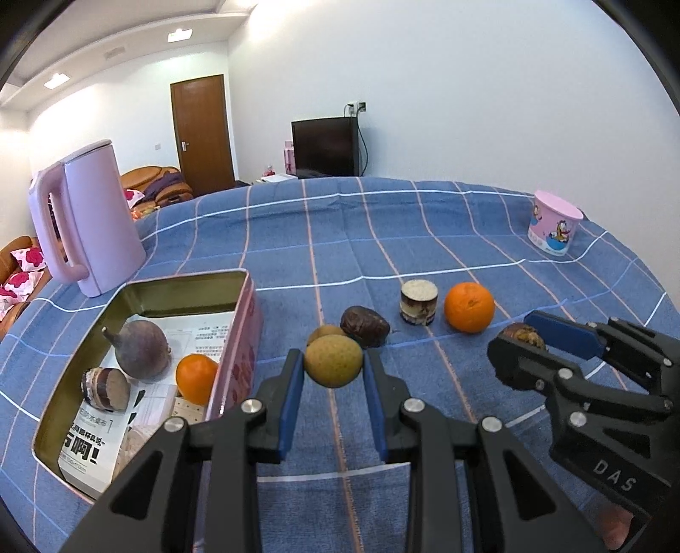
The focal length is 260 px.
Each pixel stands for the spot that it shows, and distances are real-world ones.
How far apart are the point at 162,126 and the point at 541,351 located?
14.388 ft

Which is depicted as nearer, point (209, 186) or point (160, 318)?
point (160, 318)

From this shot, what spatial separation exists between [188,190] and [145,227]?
2876 mm

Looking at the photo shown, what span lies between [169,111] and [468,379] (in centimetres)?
441.4

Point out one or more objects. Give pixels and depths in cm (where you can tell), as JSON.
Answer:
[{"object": "pink tin", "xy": [251, 323], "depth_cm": 18.5}, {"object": "purple fruit", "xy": [143, 349], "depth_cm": 14.8}, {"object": "pink cartoon cup", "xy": [553, 229]}, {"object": "pink kettle", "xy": [85, 221]}, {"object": "blue checked tablecloth", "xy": [383, 221], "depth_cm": 36.7}, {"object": "round yellow-brown fruit", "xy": [334, 360], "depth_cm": 10.8}]

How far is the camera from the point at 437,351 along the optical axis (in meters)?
0.187

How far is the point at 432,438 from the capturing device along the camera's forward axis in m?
0.062

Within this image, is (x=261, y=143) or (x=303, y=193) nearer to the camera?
(x=303, y=193)

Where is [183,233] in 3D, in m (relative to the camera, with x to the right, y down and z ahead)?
(-0.240, -0.093, 0.362)

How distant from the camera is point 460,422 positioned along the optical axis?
0.233ft

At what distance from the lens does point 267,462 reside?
65 millimetres

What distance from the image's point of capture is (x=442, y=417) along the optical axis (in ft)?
0.229

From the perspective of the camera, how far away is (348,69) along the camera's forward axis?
1.268m

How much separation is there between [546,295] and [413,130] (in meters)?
1.301

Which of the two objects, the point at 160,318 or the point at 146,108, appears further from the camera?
the point at 146,108

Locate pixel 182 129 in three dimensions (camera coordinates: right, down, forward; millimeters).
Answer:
(-2247, -2416, 2868)

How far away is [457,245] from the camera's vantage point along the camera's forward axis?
0.328m

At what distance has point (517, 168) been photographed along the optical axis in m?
0.811
